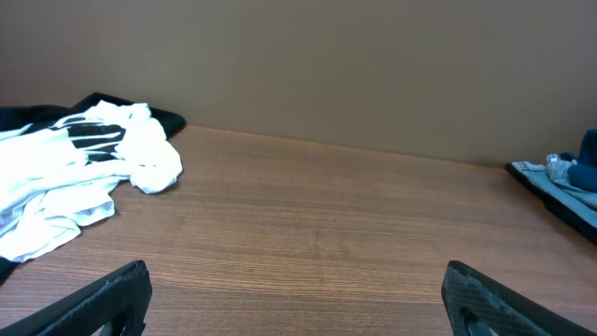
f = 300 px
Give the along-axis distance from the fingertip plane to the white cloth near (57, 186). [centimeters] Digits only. 22.3
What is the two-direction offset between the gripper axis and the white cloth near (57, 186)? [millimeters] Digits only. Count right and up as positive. -272, -94
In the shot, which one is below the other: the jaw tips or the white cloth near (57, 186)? the jaw tips
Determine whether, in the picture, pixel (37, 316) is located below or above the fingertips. below
